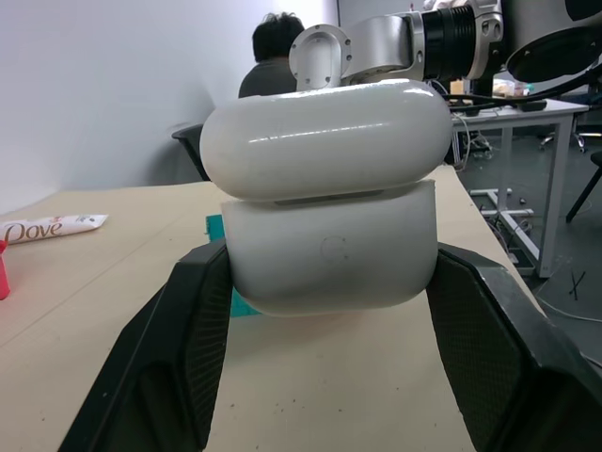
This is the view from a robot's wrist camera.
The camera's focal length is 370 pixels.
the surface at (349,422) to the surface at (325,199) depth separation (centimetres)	9.9
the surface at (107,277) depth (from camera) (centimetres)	39.9
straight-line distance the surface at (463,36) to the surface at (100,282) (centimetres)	41.5
